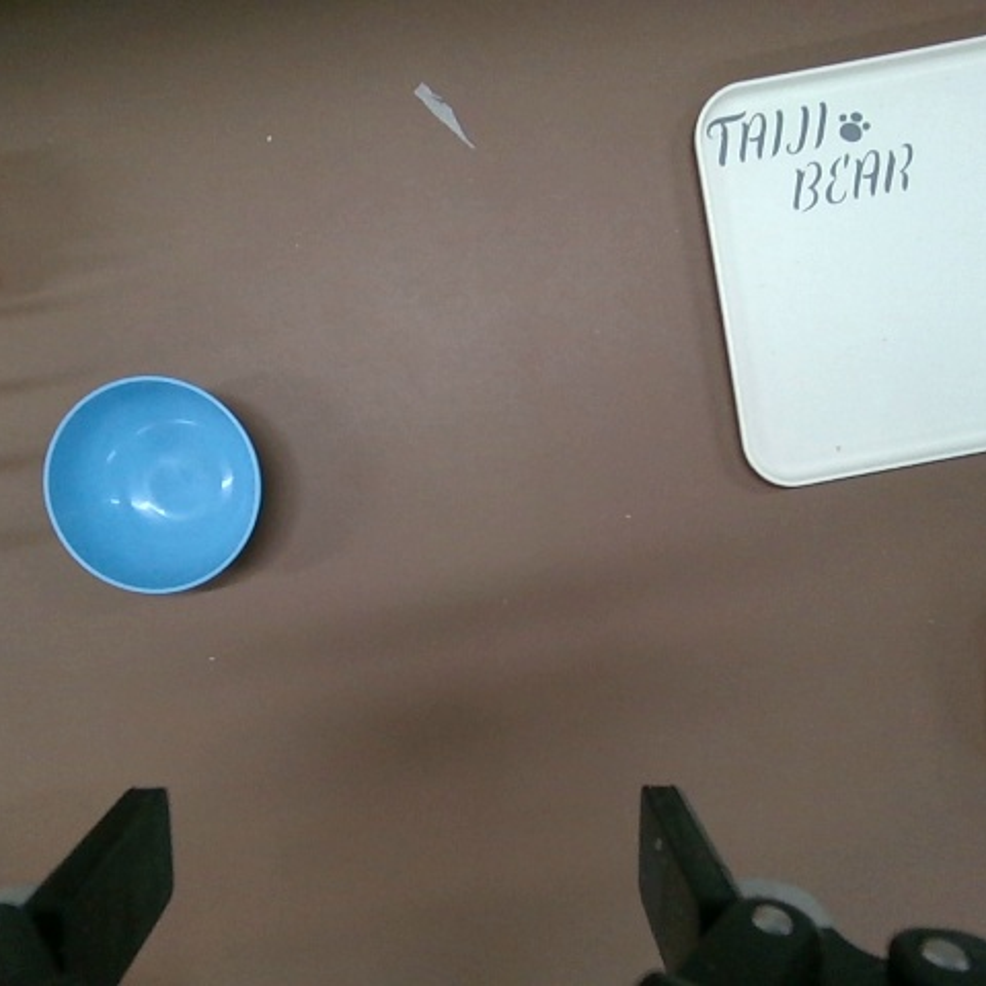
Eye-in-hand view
(1) Tell me if the blue bowl at (x=153, y=471) would slide into a 80 mm opening without touching the sides.
Solution: no
